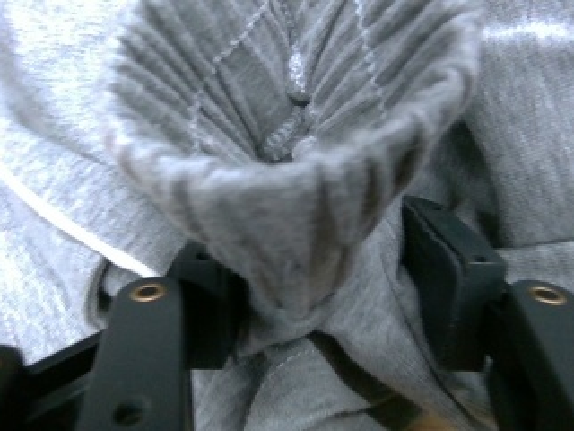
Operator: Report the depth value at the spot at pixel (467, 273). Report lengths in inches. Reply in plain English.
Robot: The estimated depth of the spot at pixel (467, 273) from the camera is 2.9 in.
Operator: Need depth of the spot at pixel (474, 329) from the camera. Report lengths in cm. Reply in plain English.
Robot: The spot at pixel (474, 329) appears at a camera distance of 7.7 cm.
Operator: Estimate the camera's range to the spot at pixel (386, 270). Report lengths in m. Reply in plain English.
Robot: The estimated depth of the spot at pixel (386, 270) from the camera is 0.095 m.
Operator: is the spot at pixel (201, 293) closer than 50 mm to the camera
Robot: no
